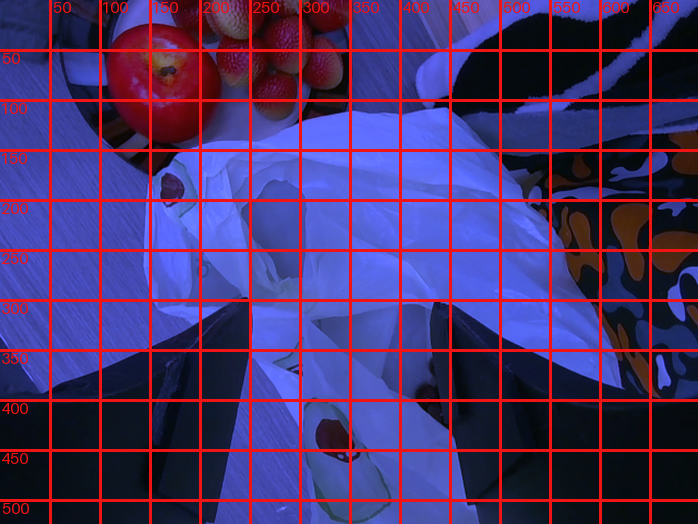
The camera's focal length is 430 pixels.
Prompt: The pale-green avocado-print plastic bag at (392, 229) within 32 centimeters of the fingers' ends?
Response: Yes.

